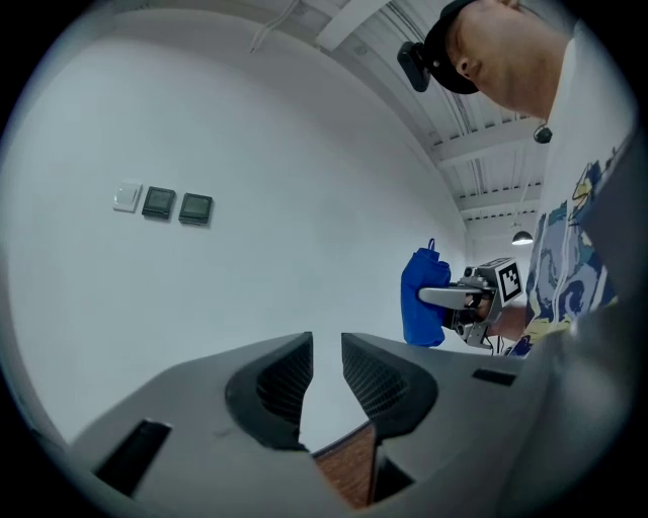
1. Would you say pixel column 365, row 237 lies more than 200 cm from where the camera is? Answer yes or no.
No
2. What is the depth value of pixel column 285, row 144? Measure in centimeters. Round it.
Approx. 54 cm
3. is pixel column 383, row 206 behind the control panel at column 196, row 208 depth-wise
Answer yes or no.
Yes
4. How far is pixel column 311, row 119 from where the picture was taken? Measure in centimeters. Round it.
Approx. 61 cm
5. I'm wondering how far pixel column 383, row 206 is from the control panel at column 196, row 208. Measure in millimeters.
Approx. 910 mm
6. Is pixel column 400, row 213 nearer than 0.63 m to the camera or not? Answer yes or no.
No
